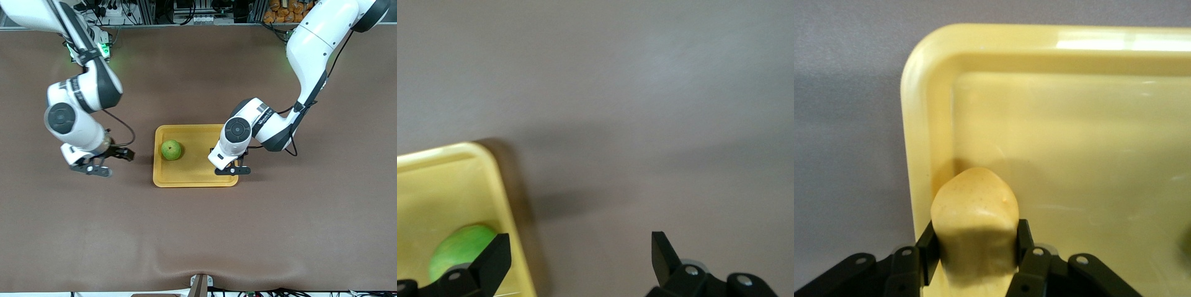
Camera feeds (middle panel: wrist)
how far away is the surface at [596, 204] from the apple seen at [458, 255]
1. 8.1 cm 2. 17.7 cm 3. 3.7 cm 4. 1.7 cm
2. 17.7 cm
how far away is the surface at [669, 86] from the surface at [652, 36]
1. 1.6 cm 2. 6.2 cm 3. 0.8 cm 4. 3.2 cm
2. 6.2 cm
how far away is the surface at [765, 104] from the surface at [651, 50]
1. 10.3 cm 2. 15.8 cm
2. 15.8 cm
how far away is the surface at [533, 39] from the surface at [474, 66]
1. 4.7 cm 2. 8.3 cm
2. 8.3 cm
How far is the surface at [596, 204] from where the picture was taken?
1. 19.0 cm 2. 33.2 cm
2. 33.2 cm
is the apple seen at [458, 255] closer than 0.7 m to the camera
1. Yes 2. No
1. Yes
